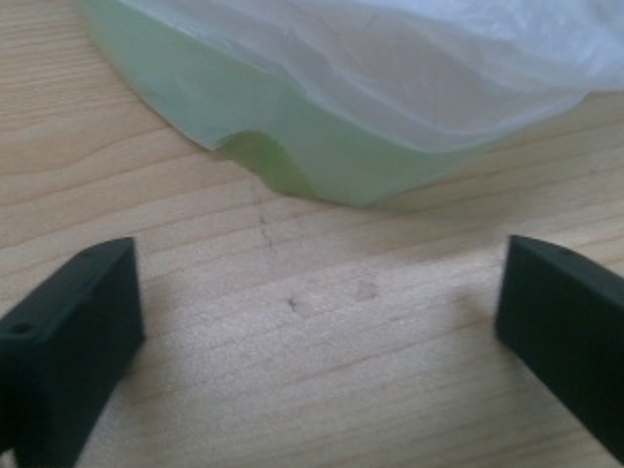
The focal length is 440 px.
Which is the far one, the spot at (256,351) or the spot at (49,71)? the spot at (49,71)
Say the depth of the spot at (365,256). approximately 13.4 cm
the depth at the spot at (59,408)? approximately 6.3 cm
